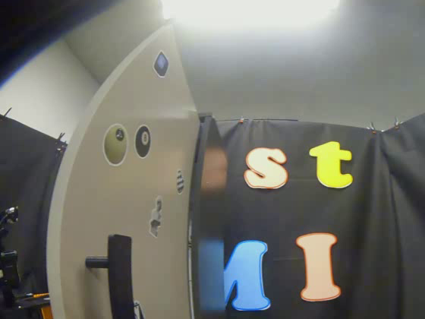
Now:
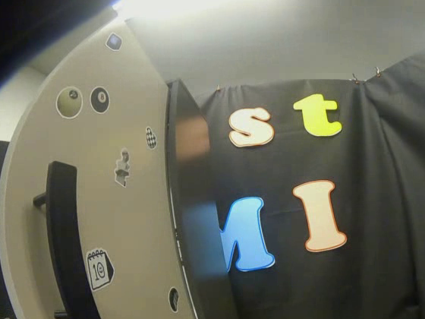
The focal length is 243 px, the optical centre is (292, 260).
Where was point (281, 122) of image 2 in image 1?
[296, 167]
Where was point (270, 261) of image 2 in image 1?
[265, 304]
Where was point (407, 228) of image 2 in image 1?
[399, 285]
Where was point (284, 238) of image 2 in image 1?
[281, 284]
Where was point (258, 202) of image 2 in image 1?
[262, 246]
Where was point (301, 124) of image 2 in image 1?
[314, 173]
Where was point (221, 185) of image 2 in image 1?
[231, 224]
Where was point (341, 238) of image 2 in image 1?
[336, 291]
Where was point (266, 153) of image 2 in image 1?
[276, 198]
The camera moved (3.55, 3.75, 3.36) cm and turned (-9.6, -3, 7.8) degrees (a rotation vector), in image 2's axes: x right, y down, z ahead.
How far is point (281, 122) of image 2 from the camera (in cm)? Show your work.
In image 1: (296, 167)
Lens distortion: too large to triangulate
Depth ~ 80.1 cm
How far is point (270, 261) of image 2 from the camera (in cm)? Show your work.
In image 1: (265, 304)
Lens distortion: too large to triangulate
Depth ~ 83.2 cm
